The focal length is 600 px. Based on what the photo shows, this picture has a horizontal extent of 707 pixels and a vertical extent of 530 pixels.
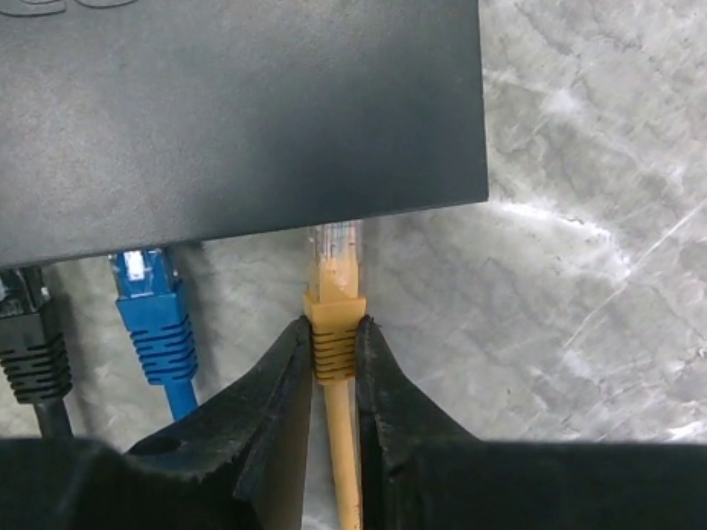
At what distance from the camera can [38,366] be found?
0.439 feet

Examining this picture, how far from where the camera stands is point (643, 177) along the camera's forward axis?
14.9cm

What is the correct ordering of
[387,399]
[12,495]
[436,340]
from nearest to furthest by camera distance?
[12,495] → [387,399] → [436,340]

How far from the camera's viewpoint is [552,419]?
167 mm

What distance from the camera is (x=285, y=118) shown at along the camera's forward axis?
4.44 inches

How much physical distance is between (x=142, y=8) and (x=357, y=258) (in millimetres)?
67

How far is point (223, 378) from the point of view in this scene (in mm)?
153

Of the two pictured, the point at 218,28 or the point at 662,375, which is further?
the point at 662,375

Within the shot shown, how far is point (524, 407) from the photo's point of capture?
0.165 m

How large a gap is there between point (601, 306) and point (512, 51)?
0.231ft

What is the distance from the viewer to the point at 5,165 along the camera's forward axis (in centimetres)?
10.8

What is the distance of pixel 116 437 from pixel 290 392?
0.258 ft

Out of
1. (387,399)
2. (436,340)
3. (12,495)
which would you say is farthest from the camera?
(436,340)

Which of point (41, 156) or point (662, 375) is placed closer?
point (41, 156)

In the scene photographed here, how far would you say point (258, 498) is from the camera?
6.8 cm

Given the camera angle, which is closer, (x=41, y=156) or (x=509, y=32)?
(x=41, y=156)

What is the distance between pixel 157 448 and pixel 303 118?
6.6cm

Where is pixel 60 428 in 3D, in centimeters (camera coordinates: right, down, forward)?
(-6.9, 3.9, 14.1)

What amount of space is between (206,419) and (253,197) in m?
0.047

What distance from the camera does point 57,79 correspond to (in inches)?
4.17

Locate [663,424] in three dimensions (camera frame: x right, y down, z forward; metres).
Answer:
(0.089, 0.046, 0.171)

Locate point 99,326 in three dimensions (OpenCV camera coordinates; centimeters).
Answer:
(-6.2, 1.5, 14.6)

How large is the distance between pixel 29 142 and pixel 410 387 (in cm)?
8.1
